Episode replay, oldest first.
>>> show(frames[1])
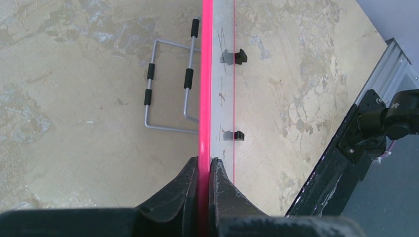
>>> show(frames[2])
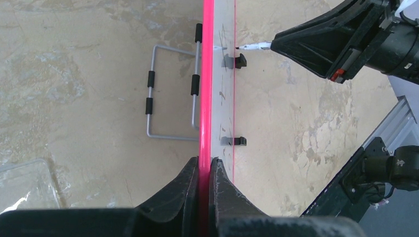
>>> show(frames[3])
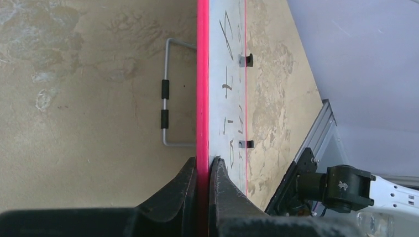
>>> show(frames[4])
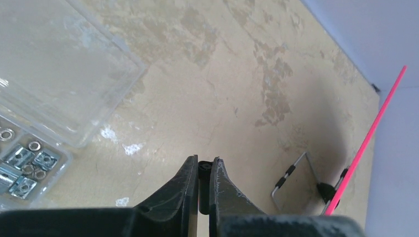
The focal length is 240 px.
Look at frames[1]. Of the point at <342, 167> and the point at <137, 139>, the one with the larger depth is the point at <342, 167>.
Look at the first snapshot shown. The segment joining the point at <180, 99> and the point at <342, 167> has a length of 0.394 m.
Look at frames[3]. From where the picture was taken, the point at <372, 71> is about 0.583 m away.
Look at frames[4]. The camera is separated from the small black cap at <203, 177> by 0.129 m.
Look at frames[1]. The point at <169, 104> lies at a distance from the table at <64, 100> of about 0.154 m.
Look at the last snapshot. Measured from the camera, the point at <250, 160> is 0.440 m away.
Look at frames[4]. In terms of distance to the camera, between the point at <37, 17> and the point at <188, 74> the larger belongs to the point at <188, 74>.
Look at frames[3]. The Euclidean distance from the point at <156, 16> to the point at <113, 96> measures 0.131 m.
